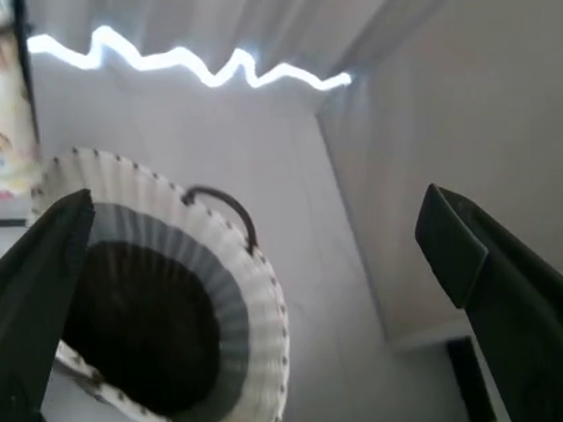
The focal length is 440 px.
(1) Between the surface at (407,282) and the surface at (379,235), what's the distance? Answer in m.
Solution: 0.16 metres
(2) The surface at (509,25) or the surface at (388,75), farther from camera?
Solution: the surface at (388,75)
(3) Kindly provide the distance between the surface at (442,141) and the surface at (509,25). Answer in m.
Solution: 0.27 metres
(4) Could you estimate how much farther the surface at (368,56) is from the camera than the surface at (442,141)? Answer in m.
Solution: 0.20 metres
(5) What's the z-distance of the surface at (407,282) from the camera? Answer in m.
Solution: 1.20 metres
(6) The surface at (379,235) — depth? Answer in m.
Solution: 1.28 metres
